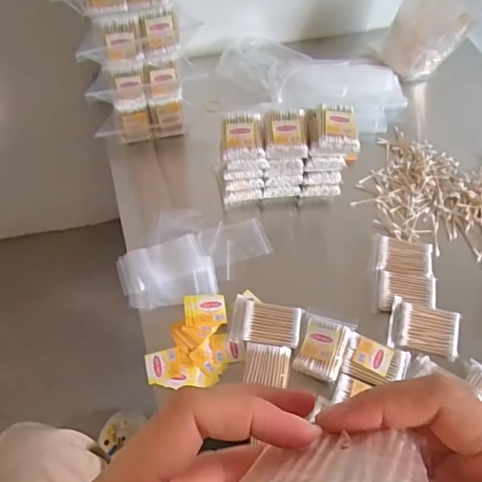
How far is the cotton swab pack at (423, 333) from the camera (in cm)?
62.4
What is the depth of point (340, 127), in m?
0.657
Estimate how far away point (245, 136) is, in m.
0.665
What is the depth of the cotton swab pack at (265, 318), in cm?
62.6
